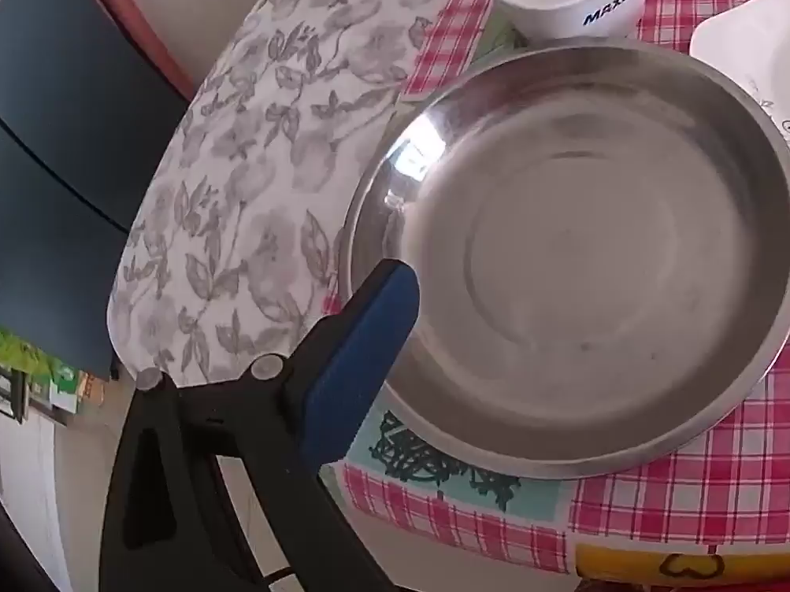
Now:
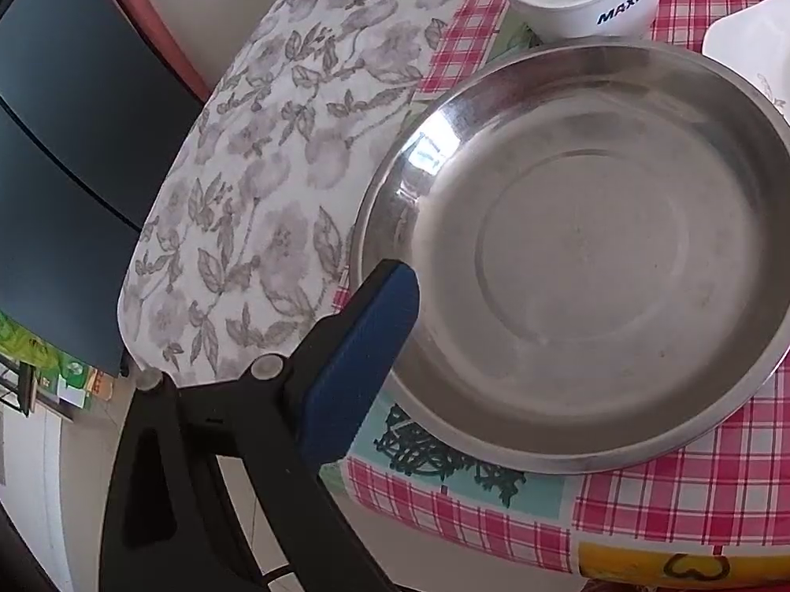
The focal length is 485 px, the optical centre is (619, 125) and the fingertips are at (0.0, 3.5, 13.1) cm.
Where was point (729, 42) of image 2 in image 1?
[716, 42]
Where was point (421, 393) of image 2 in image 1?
[412, 398]
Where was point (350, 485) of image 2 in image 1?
[345, 491]
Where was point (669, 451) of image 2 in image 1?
[662, 453]
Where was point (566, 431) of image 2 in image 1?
[559, 434]
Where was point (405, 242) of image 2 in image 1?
[393, 246]
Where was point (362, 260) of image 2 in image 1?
[351, 265]
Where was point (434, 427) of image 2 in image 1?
[426, 433]
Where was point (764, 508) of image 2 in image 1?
[756, 508]
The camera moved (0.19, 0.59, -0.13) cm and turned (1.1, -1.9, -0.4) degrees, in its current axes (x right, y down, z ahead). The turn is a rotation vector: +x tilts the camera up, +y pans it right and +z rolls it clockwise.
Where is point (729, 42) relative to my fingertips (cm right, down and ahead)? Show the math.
Match in image 1: (716, 42)
Lens distortion: small
Without the rotation = (716, 42) rotated by (-1.1, 1.9, 0.4) degrees = (733, 52)
Parallax in y = 52 - 42 = 10 px
Pixels from centre = 52 - 125 = -73 px
Depth = (focal length × move down - pixels from centre × move ahead) / parallax = (485 × 0.59 - (-73) × (-0.13)) / 10 = (286.15 - 9.49) / 10 = 276.66 / 10 = 27.7 cm
Right of the camera ≈ 6.5 cm
Down from the camera ≈ -4.9 cm
From the fingertips = (right, down, depth) - fingertips = (6.5, -4.9, 27.7) - (0.0, 3.5, 13.1) = (6.5, -8.4, 14.6) cm
If I closed now, would that point be between the fingertips? no
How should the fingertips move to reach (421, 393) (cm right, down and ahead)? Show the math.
Match in image 1: (412, 398)
Lens distortion: too large to triangulate
Estimated depth ≈ 17.7 cm
Right of the camera ≈ -8.7 cm
Down from the camera ≈ 11.8 cm
From the fingertips = (right, down, depth) - fingertips = (-8.7, 11.8, 17.7) - (0.0, 3.5, 13.1) = (-8.7, 8.3, 4.6) cm
If I closed now, would that point be between the fingertips? no
